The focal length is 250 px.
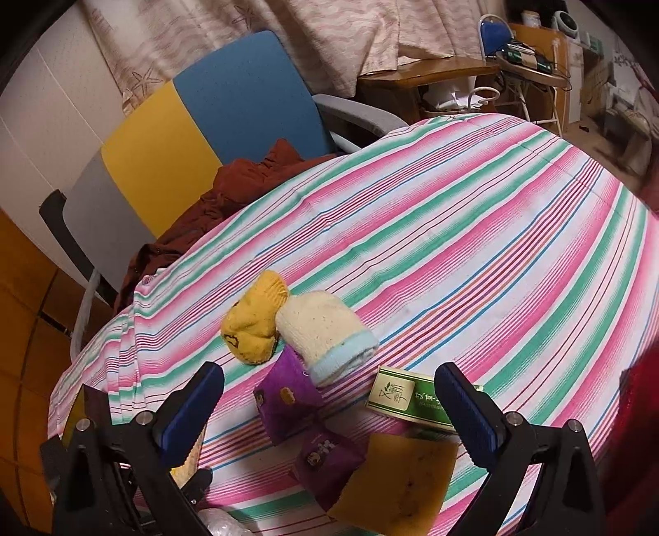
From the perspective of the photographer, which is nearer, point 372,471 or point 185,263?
point 372,471

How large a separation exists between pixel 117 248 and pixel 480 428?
116.3 cm

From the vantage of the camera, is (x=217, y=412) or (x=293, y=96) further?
(x=293, y=96)

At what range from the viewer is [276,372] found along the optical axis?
0.591 feet

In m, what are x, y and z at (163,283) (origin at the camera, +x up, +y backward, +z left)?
(0.010, -0.367, 0.281)

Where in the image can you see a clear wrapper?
(218, 523)

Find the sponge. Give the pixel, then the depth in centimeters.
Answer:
(395, 483), 11.0 centimeters

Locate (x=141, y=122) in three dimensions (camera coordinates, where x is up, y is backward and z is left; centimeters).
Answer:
(56.8, -54.0, 63.7)

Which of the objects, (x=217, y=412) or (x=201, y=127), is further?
(x=201, y=127)

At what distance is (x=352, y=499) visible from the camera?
0.355ft

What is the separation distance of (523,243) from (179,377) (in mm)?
399

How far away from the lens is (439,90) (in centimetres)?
59.6

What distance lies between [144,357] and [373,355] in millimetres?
301

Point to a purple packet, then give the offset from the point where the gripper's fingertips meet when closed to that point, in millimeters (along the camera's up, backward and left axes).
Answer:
(325, 462), offset (-69, 0, 2)

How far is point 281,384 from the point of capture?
0.174 metres

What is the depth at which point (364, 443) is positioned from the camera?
0.158 meters

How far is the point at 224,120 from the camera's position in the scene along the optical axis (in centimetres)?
63.3

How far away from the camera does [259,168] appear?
1.301ft

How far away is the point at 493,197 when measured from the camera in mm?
230

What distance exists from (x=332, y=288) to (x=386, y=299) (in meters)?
0.055
